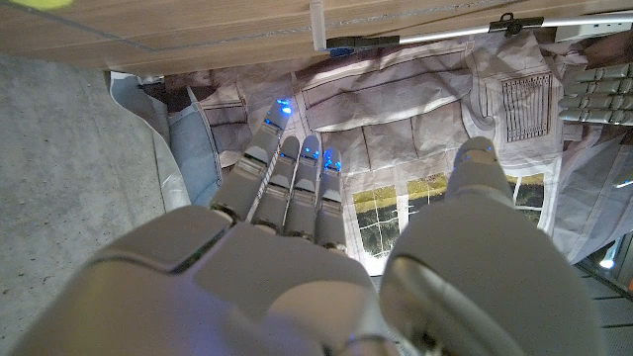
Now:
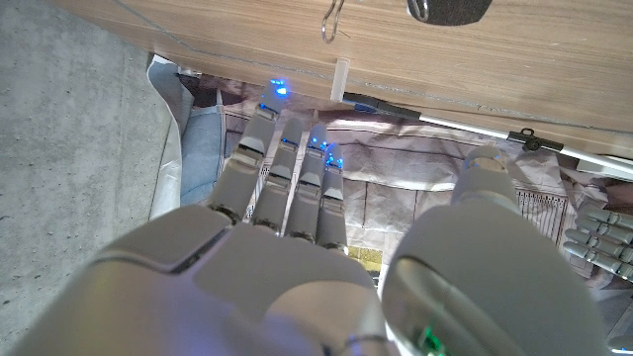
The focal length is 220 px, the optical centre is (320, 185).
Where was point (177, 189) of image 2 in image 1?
[186, 199]
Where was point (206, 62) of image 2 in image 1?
[165, 61]
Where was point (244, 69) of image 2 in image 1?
[209, 54]
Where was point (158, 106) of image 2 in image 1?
[135, 125]
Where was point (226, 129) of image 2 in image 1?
[209, 124]
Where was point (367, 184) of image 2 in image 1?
[363, 128]
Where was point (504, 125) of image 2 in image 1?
[484, 18]
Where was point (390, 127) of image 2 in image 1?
[369, 63]
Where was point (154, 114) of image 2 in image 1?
[135, 134]
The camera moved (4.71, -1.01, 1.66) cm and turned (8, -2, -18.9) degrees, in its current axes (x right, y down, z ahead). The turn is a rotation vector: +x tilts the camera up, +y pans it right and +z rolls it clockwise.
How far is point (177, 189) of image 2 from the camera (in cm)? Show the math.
Same point in image 1: (186, 199)
Lens distortion: small
Corrected for the turn = (186, 199) rotated by (-8, 2, 18.9) degrees = (193, 186)
Shift in x = 193 − 177 = 16 px
Pixels from centre = 193 − 320 = -127 px
Depth = (focal length × move right − pixels from centre × move ahead) ÷ shift = (220 × 4.71 − (-127) × 1.66) ÷ 16 = (1036.2 − (-210.82)) ÷ 16 = 1247.02 ÷ 16 = 77.9 cm
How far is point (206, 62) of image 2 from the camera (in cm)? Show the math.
Same point in image 1: (165, 61)
Lens distortion: small, but non-square pixels can throw off triangulation
Estimated depth ≈ 61.9 cm
